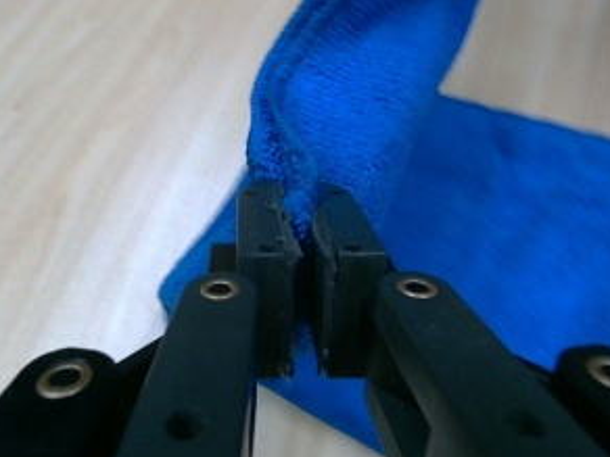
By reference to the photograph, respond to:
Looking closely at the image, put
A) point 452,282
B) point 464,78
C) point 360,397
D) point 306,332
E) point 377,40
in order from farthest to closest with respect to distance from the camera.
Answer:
1. point 464,78
2. point 452,282
3. point 360,397
4. point 377,40
5. point 306,332

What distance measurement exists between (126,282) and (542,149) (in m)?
0.19

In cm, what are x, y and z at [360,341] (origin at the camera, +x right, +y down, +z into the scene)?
(1.0, 2.1, 8.4)

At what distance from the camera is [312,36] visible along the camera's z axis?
11.3 centimetres

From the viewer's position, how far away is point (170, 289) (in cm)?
17.5

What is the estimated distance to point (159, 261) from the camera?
191 mm

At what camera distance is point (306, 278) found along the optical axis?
0.310ft

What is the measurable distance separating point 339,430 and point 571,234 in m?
0.12

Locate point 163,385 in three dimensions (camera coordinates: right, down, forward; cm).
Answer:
(-1.7, 1.9, 5.3)

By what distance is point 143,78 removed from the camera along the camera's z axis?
243 millimetres

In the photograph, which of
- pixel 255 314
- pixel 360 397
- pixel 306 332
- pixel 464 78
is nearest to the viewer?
pixel 255 314

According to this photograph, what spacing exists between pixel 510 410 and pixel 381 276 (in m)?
0.03

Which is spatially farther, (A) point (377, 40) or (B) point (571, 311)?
(B) point (571, 311)

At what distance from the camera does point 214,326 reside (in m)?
0.07

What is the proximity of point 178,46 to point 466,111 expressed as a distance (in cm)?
15.8

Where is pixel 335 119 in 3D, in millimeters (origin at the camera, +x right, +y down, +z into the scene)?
(7, -26, 110)

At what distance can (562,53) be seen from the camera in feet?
0.76

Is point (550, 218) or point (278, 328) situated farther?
point (550, 218)

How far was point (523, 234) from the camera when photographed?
0.19 meters

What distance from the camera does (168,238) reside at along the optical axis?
19.6cm

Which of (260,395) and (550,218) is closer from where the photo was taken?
(260,395)

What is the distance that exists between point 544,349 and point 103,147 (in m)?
0.21

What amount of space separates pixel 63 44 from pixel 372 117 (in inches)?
9.29
